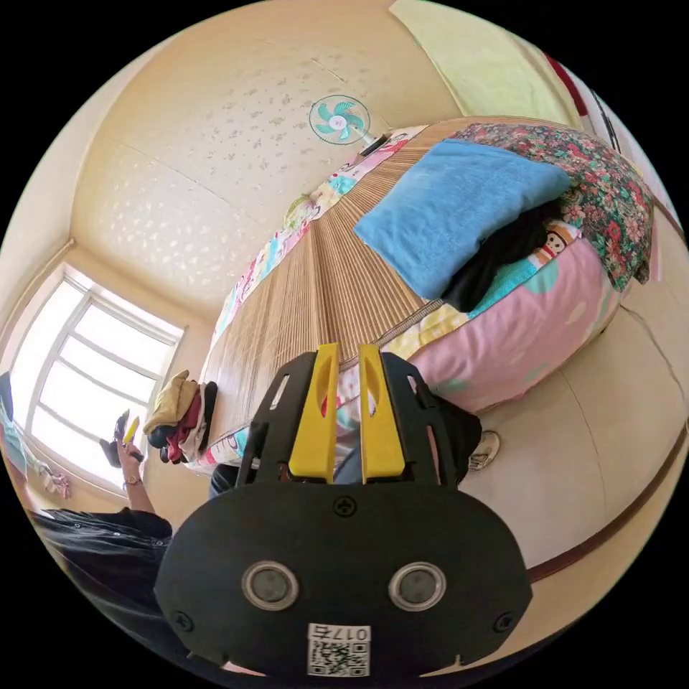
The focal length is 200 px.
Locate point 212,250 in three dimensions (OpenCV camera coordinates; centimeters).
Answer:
(-124.7, -96.5, 151.9)

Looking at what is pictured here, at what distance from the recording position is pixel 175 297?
1.782 meters

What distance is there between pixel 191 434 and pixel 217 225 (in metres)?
1.671

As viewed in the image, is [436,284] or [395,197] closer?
[436,284]

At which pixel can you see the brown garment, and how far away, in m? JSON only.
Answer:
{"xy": [171, 402], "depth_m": 0.628}

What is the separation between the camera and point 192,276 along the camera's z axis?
5.467ft

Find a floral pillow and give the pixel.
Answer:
[603,179]

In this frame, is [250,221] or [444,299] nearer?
[444,299]

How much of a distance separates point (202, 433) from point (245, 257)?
5.208 feet

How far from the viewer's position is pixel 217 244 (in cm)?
148.6

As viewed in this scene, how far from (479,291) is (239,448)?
635 mm

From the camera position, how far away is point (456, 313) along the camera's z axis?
8.52 inches

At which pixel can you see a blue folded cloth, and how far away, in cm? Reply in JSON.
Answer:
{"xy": [460, 208], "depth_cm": 17.6}

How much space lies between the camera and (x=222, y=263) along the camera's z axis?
1644mm

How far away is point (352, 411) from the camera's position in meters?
0.311

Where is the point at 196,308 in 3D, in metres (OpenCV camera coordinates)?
(-1.746, -0.528, 1.957)

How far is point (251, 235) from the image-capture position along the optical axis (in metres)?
1.489

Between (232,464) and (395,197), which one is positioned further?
(232,464)

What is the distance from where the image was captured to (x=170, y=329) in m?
1.760

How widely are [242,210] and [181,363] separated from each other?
1.601 meters
